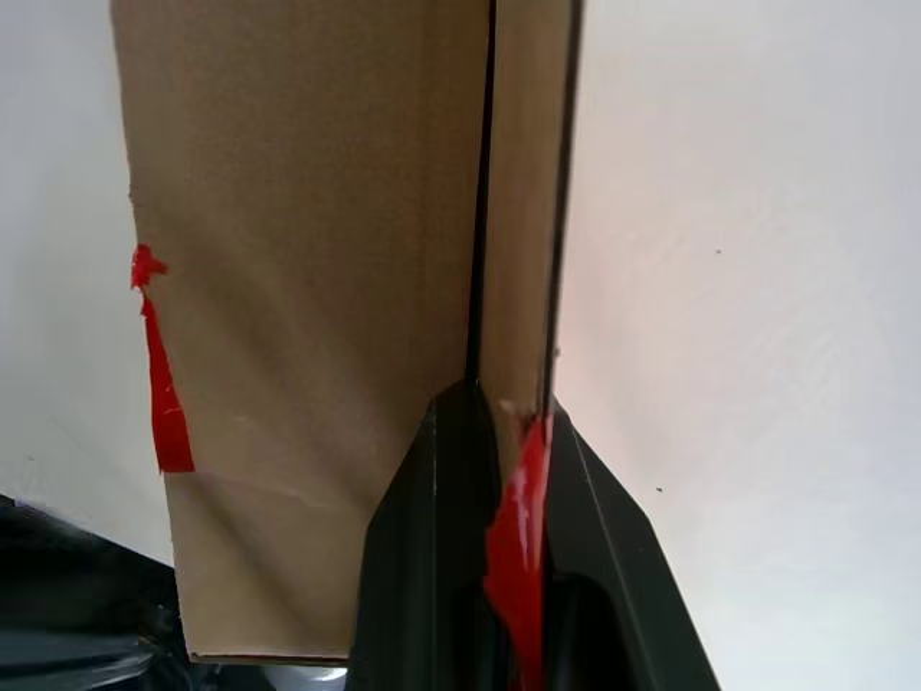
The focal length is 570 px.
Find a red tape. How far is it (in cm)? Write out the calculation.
Position in the image: (167, 418)
Opposite edges: (145, 246), (175, 471)
Apparent size = √((175 - 145)² + (471 - 246)²) = 227 px
Actual size ≈ 3.8 cm
Distance from the camera = focal length × actual size / apparent size = 570 × 3.8 / 227 = 9.5 cm
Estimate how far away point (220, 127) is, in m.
0.09
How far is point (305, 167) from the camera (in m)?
0.09
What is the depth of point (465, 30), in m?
0.09
